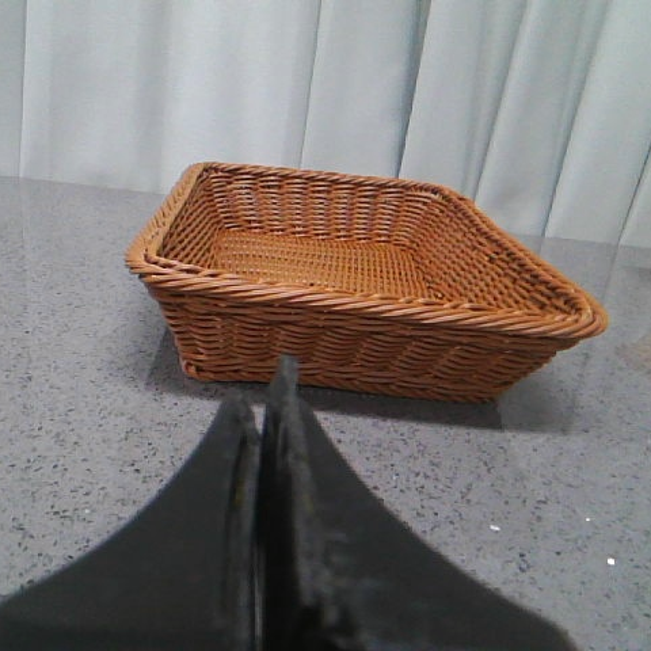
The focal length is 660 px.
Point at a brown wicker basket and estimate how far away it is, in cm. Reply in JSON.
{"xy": [383, 281], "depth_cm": 52.0}
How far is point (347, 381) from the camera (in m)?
0.352
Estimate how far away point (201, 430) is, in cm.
31.0
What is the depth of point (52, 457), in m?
0.278
